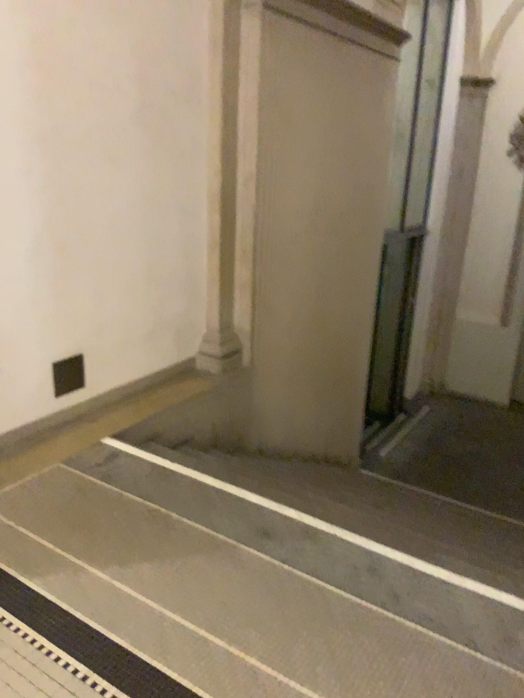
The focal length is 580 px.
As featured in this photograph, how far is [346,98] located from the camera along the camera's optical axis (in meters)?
4.80

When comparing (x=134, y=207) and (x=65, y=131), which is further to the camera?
(x=134, y=207)

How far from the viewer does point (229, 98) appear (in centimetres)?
378

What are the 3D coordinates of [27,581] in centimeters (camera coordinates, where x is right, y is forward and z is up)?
(-85, 211, -84)

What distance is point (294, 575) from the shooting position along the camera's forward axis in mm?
2191

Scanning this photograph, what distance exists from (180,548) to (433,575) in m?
0.99

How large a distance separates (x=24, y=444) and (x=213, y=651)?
1735 millimetres

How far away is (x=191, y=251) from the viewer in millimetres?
3971

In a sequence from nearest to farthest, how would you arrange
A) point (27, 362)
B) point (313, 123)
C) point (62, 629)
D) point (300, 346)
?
point (62, 629) < point (27, 362) < point (313, 123) < point (300, 346)

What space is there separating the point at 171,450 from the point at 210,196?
170 cm

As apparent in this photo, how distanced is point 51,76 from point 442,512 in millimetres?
3543

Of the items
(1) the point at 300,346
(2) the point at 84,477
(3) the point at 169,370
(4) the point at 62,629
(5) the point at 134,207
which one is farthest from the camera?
(1) the point at 300,346

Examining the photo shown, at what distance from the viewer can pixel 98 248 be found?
326 cm

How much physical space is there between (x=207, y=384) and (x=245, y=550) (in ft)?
5.92

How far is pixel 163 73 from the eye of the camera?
11.2 ft

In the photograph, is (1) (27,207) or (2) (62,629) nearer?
(2) (62,629)

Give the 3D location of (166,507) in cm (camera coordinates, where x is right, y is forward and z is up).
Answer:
(-43, 258, -71)

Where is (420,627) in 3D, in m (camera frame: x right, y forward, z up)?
(0.53, 1.98, -0.95)

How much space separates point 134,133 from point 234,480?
2002 mm

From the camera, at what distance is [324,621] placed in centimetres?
198

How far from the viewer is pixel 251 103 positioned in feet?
12.4

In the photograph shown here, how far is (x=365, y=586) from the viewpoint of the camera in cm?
215

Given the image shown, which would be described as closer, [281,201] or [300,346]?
[281,201]
